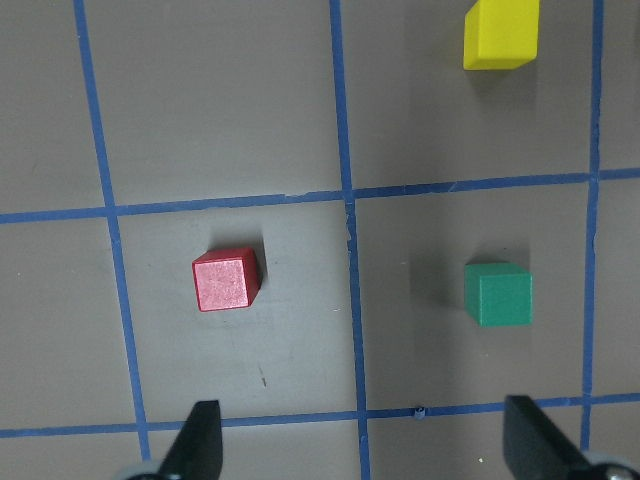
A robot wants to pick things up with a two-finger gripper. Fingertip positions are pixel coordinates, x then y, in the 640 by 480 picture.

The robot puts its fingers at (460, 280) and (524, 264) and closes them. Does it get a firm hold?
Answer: Yes

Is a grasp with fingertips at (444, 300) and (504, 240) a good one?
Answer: No

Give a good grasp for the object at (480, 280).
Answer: [[462, 318], [524, 260]]

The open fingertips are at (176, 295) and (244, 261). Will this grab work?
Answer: No

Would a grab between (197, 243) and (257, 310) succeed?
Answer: Yes

